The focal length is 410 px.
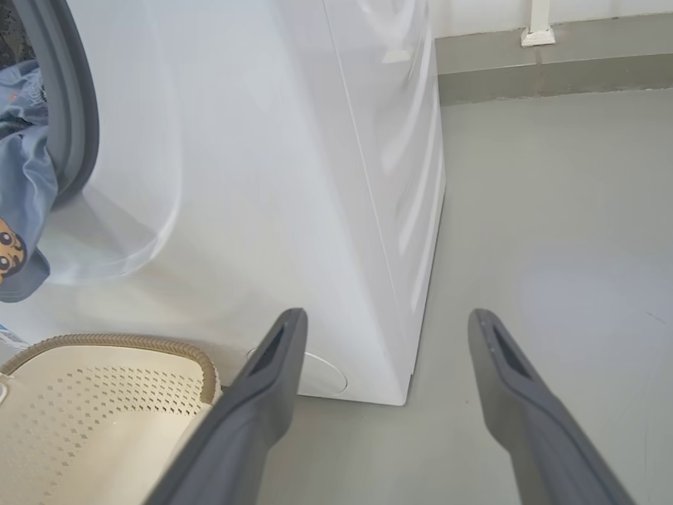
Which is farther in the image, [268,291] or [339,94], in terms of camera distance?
[268,291]

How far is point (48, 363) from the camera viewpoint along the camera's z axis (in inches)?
18.67

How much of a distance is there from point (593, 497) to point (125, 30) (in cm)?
26.9

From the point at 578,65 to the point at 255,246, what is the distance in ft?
2.543

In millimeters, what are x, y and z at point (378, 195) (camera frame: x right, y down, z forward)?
(34, -44, 311)

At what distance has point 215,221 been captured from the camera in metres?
0.283

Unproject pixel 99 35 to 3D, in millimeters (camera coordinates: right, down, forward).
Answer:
(-128, -118, 228)

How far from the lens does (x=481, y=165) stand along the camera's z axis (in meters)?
0.712

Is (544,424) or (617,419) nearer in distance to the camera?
(544,424)

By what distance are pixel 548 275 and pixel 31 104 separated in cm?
56.0

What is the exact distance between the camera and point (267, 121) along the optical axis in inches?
8.49

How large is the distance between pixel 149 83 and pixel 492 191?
0.554m

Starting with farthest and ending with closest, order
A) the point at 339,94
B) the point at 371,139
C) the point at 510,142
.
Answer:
the point at 510,142
the point at 371,139
the point at 339,94

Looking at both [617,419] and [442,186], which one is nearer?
[617,419]

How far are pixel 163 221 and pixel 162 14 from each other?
15.2 cm

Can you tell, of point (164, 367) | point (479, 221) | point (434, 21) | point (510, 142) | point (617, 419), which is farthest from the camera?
point (434, 21)

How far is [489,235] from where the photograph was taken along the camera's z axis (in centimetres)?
58.1

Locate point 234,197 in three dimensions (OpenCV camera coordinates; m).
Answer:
(-0.063, -0.034, 0.262)

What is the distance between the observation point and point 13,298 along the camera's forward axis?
0.289 meters

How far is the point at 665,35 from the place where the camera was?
724 mm

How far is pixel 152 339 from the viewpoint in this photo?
1.387 ft

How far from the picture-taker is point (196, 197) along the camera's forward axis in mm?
272

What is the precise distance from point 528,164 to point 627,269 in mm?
269
